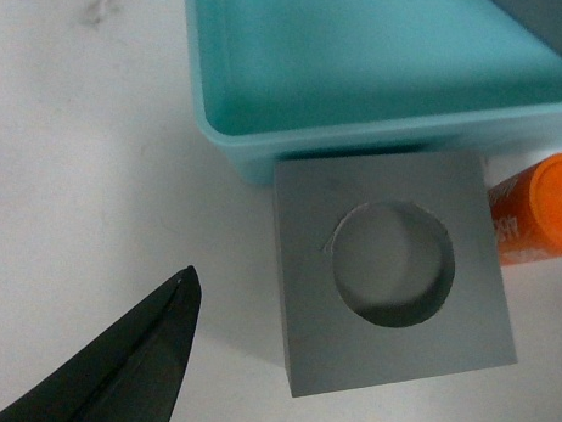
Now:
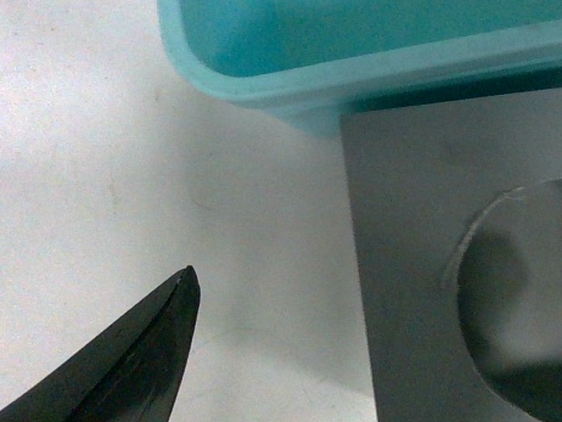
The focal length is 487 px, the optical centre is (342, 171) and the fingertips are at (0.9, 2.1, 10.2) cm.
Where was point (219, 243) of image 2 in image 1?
[180, 255]
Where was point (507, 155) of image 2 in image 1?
[361, 186]
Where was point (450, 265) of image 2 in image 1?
[329, 242]
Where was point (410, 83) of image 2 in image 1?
[312, 146]
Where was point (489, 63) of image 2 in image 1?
[358, 138]
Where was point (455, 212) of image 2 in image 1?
[332, 214]
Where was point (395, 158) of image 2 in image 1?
[303, 186]
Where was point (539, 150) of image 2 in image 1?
[377, 184]
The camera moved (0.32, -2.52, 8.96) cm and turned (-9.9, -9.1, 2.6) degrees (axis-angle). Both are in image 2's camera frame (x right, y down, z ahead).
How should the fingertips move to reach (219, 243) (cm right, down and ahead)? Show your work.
In image 1: (180, 255)
Lens distortion: small
With the camera's turn undone = (180, 255) rotated by (9.9, 9.1, -2.6) degrees = (266, 174)
Disparity in y = 174 − 243 = -69 px
Pixels from centre = 174 − 171 = 3 px
Depth = (focal length × move down − pixels from centre × move ahead) / disparity = (487 × (-2.52) − 3 × 8.96) / (-69) = (-1227.24 − 26.88) / (-69) = -1254.12 / (-69) = 18.2 cm
Right of the camera = (x − centre x) × depth / focal length = (219 − 342) × 18.2 / 487 = -4.6 cm
Down from the camera = (y − centre y) × depth / focal length = (243 − 171) × 18.2 / 487 = 2.7 cm
From the fingertips = (right, down, depth) − fingertips = (-4.6, 2.7, 18.2) − (0.9, 2.1, 10.2) = (-5.5, 0.6, 8.0) cm
Between the fingers? no
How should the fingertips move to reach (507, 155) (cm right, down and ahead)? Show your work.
In image 1: (361, 186)
Lens distortion: small
With the camera's turn undone = (361, 186) rotated by (9.9, 9.1, -2.6) degrees = (439, 98)
Disparity in x = 439 − 507 = -68 px
Pixels from centre = 439 − 342 = 97 px
Depth = (focal length × move right − pixels from centre × move ahead) / disparity = (487 × 0.32 − 97 × 8.96) / (-68) = (155.84 − 869.12) / (-68) = -713.28 / (-68) = 10.5 cm
Right of the camera = (x − centre x) × depth / focal length = (507 − 342) × 10.5 / 487 = 3.6 cm
Down from the camera = (y − centre y) × depth / focal length = (155 − 171) × 10.5 / 487 = -0.3 cm
From the fingertips = (right, down, depth) − fingertips = (3.6, -0.3, 10.5) − (0.9, 2.1, 10.2) = (2.7, -2.4, 0.3) cm
Between the fingers? no
